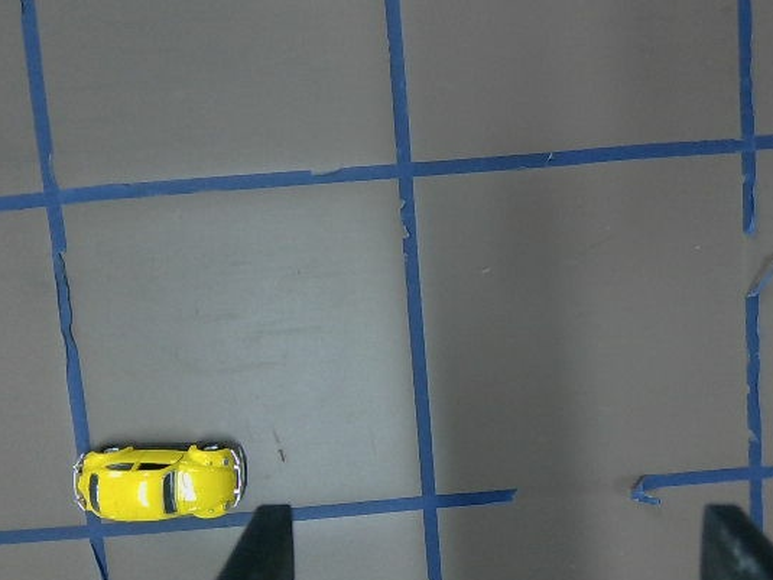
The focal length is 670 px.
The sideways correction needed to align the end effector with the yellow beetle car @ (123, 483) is 22.4 cm left.
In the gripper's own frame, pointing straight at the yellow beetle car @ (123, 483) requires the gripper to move down.
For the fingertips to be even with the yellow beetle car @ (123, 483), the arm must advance 27.6 cm.
